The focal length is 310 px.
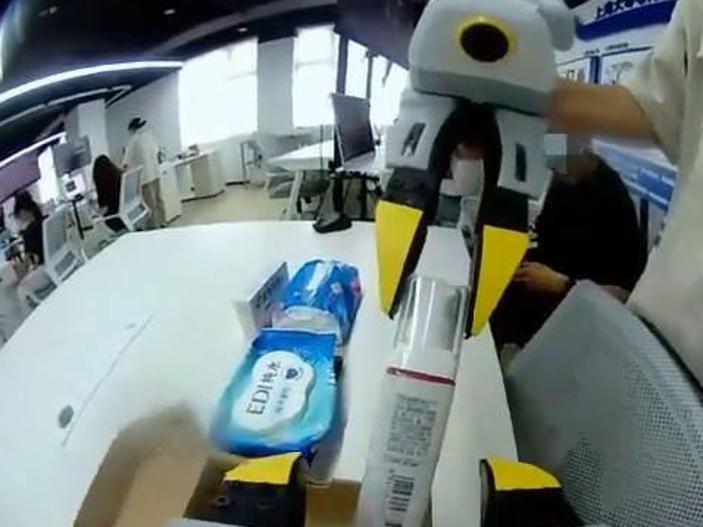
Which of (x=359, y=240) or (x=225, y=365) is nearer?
(x=225, y=365)

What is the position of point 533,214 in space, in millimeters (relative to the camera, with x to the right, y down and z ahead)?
(84, -26, 127)

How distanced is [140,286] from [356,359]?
0.540 m

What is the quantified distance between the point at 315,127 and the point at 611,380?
461.0cm

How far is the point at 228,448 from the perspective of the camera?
0.733ft

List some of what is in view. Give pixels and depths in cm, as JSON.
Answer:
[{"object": "blue wipes pack", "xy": [277, 392], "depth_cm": 28.4}, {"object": "bottle", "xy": [409, 426], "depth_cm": 9.8}]

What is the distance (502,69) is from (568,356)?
28.2cm

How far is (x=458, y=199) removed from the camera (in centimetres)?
164.8

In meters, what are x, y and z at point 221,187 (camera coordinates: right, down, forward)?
(-1.998, -1.208, 4.367)

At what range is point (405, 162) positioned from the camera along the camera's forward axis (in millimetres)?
143

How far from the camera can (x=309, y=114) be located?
4.152 metres

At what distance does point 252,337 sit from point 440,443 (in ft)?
1.183

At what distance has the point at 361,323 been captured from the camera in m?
0.436

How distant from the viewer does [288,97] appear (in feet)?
13.314

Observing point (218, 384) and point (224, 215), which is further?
point (224, 215)

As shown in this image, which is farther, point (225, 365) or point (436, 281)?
point (225, 365)

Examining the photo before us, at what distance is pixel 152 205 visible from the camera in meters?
2.905

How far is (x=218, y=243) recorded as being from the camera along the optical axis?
0.745 meters
